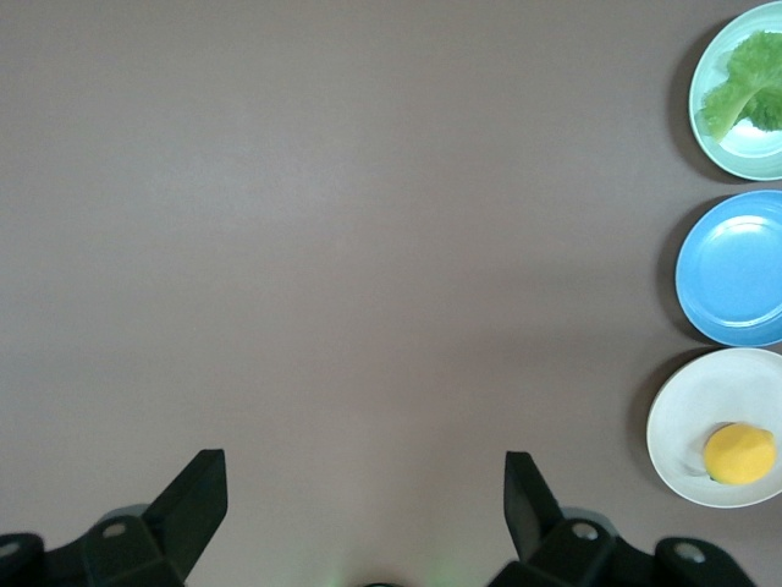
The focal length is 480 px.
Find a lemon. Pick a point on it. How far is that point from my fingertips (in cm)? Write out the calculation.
Where the fingertips would meet: pixel (365, 478), depth ≈ 16.4 cm
Lemon: pixel (739, 454), depth ≈ 60.4 cm
Forward = object depth − fingertip depth = 60.4 − 16.4 = 44.0 cm
Right of the fingertips ≈ 45.5 cm
Down from the fingertips ≈ 13.8 cm
Distance = √(forward² + right² + down²) = √(44.0² + 45.5² + 13.8²) = 64.8 cm
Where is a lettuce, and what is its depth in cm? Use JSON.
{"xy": [748, 87], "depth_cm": 55.7}
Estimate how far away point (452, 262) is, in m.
0.625
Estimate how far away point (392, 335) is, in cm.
64.5
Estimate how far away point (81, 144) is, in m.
0.616
